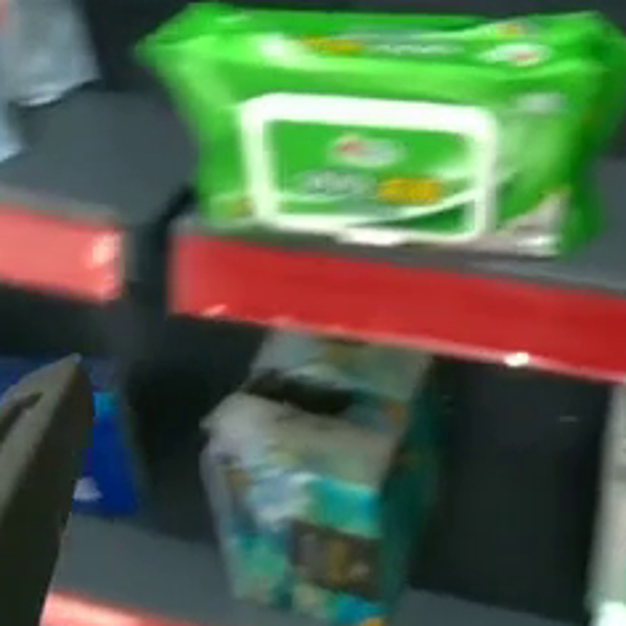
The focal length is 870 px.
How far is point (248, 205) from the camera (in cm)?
44.3
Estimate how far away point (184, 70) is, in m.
0.401
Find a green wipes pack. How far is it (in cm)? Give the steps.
Pixel: (401, 128)
Opposite edges: (190, 123), (609, 135)
Size in pixels = sqrt((609 - 190)**2 + (135 - 123)**2) = 419 px
Physical size ~ 19.6 cm
Depth = focal length * physical size / size in pixels = 870 * 19.6 / 419 = 40.7 cm
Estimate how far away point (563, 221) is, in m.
0.421
